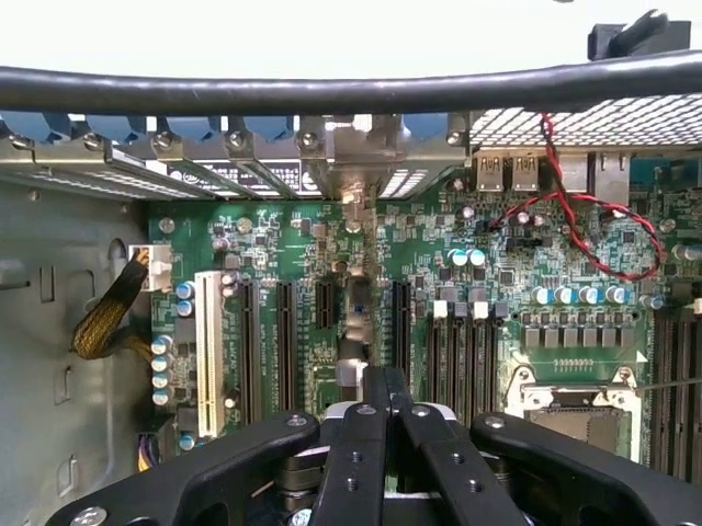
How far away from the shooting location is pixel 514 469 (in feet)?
0.33

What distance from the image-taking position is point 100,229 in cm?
20.1

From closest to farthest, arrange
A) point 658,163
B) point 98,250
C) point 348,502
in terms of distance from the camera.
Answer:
1. point 348,502
2. point 98,250
3. point 658,163

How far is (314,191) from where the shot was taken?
0.672 ft

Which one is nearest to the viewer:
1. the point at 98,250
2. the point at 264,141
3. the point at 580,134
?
the point at 264,141

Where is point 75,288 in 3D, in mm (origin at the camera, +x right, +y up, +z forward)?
(-118, -9, 183)

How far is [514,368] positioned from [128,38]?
225mm

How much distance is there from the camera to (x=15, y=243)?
14.9cm

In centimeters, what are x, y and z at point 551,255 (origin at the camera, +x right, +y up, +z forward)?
(10.8, 0.7, 23.1)

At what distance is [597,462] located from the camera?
8.7 centimetres

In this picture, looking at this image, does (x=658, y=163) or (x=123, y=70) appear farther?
(x=658, y=163)

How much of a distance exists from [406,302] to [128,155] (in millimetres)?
146

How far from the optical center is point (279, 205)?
23.2 cm

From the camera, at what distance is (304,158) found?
12.4 cm

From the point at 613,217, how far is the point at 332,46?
0.20 meters

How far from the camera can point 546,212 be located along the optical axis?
22.9cm

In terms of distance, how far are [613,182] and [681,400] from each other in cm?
13.2

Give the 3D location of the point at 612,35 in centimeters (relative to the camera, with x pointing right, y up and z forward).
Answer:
(4.9, 4.3, 7.9)

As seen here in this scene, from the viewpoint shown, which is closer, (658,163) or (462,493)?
(462,493)

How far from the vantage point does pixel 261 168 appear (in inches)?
5.53

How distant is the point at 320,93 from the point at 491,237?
0.17m

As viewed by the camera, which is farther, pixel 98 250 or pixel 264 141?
pixel 98 250

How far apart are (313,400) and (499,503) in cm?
17.3
